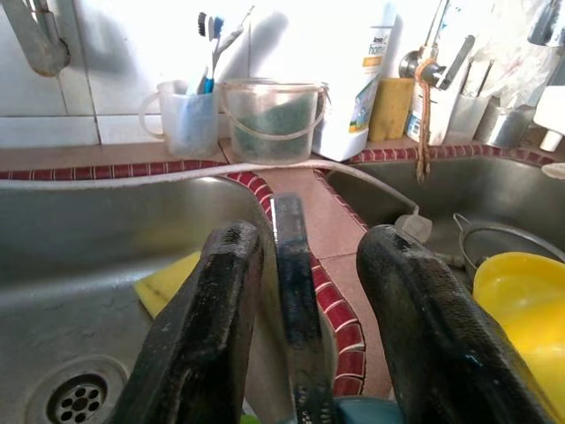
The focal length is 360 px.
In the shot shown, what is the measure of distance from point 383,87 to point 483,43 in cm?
14.3

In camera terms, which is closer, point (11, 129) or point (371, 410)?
point (371, 410)

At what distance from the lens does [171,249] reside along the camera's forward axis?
1.490 ft

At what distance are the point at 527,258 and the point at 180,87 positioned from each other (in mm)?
391

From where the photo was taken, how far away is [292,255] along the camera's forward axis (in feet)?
0.325

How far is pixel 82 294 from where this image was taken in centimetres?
42.4

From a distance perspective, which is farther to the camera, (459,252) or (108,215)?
(459,252)

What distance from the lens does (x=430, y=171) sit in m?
0.563

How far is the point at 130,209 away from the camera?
40.5 centimetres

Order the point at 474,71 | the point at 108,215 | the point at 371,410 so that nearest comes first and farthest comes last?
the point at 371,410
the point at 108,215
the point at 474,71

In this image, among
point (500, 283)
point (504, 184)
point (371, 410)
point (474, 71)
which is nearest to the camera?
point (371, 410)

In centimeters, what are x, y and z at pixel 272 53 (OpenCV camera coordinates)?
(-1.8, -20.4, 46.6)

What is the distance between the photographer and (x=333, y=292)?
10.64 inches

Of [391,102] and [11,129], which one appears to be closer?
[11,129]

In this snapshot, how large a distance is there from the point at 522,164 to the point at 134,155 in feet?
1.922

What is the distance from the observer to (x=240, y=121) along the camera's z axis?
0.392m

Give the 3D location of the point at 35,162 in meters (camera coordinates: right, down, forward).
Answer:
(-0.277, -0.052, 0.390)

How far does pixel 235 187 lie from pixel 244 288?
0.349 meters

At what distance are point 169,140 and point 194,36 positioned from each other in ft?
0.417

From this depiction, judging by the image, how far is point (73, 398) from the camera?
0.342 meters

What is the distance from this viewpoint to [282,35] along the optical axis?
1.502 ft

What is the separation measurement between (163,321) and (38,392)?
0.382 m

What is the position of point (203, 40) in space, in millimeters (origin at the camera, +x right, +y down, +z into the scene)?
(-82, -169, 354)
